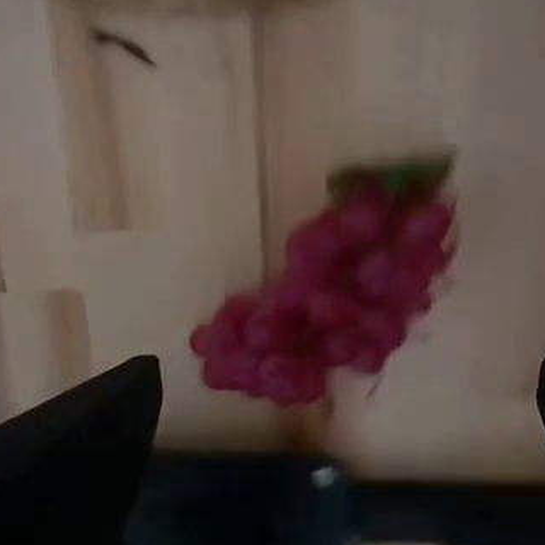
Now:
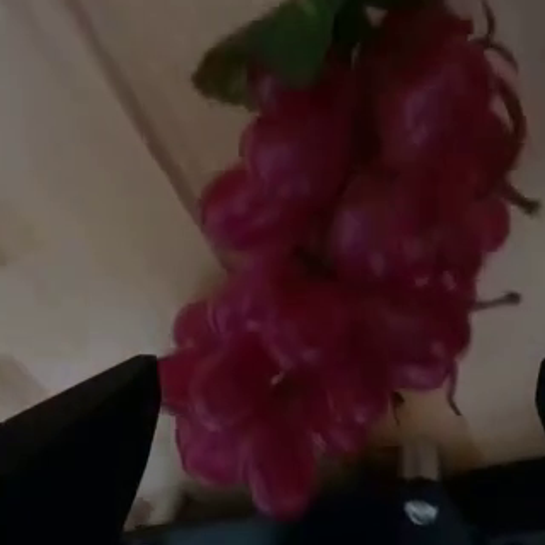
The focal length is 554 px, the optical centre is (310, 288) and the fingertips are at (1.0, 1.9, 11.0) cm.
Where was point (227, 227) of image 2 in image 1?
[304, 246]
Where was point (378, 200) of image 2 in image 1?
[385, 259]
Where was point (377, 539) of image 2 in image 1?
[287, 492]
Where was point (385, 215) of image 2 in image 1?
[386, 267]
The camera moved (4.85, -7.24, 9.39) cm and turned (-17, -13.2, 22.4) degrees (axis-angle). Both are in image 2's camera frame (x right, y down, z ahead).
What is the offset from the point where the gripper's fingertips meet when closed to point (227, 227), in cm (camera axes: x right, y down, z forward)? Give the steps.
Same point in image 1: (304, 246)
Lens distortion: small
Corrected for the turn = (304, 246) rotated by (17, 13.2, -22.4) degrees = (384, 52)
Shift in y = 52 - 227 = -175 px
Pixels from centre = 52 - 288 = -236 px
Depth = (focal length · move down - pixels from centre · move ahead) / shift = (554 · (-7.24) - (-236) · 9.39) / (-175) = (-4010.96 - (-2216.04)) / (-175) = -1794.92 / (-175) = 10.3 cm
Right of the camera = (x - centre x) · depth / focal length = (227 - 310) · 10.3 / 554 = -1.5 cm
Down from the camera = (y - centre y) · depth / focal length = (227 - 288) · 10.3 / 554 = -1.1 cm
From the fingertips = (right, down, depth) - fingertips = (-1.5, -1.1, 10.3) - (1.0, 1.9, 11.0) = (-2.5, -3.0, -0.7) cm
Between the fingers? no
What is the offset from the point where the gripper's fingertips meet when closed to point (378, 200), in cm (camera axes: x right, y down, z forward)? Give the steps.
Same point in image 1: (385, 259)
Lens distortion: small
Corrected for the turn = (385, 259) rotated by (17, 13.2, -22.4) degrees = (475, 25)
Shift in y = 25 - 200 = -175 px
Pixels from centre = 25 - 288 = -263 px
Depth = (focal length · move down - pixels from centre · move ahead) / shift = (554 · (-7.24) - (-263) · 9.39) / (-175) = (-4010.96 - (-2469.57)) / (-175) = -1541.39 / (-175) = 8.8 cm
Right of the camera = (x - centre x) · depth / focal length = (378 - 310) · 8.8 / 554 = 1.1 cm
Down from the camera = (y - centre y) · depth / focal length = (200 - 288) · 8.8 / 554 = -1.4 cm
From the fingertips = (right, down, depth) - fingertips = (1.1, -1.4, 8.8) - (1.0, 1.9, 11.0) = (0.1, -3.3, -2.2) cm
Between the fingers? no
